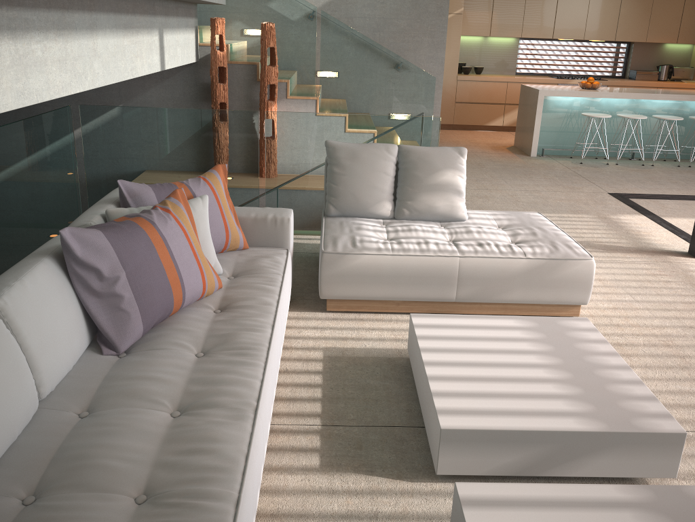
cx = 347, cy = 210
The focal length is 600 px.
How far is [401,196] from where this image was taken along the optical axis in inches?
157

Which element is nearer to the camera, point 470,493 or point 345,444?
point 470,493

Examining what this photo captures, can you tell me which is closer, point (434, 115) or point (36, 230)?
point (36, 230)

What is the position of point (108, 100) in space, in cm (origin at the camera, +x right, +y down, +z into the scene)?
(-258, -118, 646)

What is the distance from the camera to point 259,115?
6.54 m

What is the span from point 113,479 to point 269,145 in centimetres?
318

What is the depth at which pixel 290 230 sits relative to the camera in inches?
134

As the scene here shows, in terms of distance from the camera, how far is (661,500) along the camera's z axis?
1.85 meters

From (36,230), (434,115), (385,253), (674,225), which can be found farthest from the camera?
(434,115)

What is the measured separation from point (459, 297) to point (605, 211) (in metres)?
2.98

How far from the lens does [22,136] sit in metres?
3.74

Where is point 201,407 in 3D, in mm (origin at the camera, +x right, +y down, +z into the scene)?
(-481, 647, 1973)

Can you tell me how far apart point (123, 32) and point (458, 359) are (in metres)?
3.06

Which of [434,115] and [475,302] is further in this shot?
[434,115]

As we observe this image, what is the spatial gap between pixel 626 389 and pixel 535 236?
1.40 meters

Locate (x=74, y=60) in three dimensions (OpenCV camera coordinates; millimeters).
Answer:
(-1495, -820, 3289)

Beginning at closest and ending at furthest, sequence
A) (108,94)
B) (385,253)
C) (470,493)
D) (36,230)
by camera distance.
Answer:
1. (470,493)
2. (385,253)
3. (36,230)
4. (108,94)

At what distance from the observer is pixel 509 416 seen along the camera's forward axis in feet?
7.30

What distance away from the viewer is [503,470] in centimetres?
220

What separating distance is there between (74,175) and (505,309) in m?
3.26

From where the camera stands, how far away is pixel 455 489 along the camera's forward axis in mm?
1876

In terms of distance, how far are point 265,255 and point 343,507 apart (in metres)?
1.44

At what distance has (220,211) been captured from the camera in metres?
3.18
